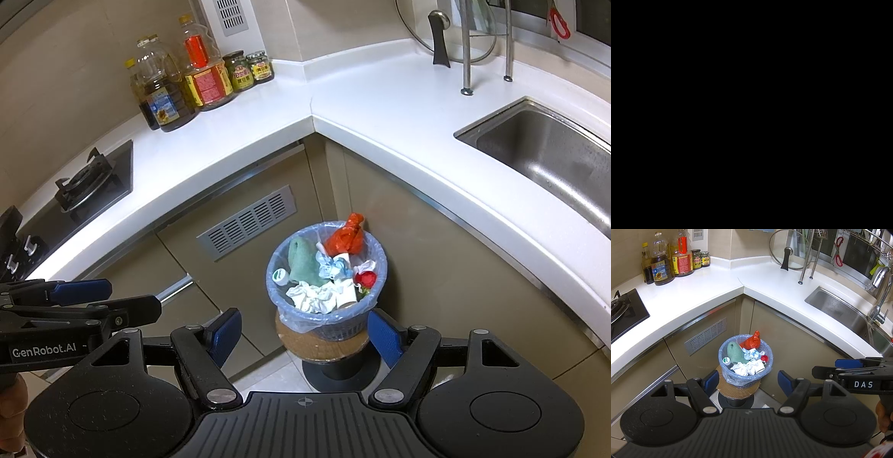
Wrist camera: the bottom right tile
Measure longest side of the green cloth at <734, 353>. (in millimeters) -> Roughly 101 millimetres.
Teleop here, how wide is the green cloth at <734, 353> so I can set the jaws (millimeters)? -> Roughly 68 millimetres.
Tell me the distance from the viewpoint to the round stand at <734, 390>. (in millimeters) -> Roughly 664 millimetres.
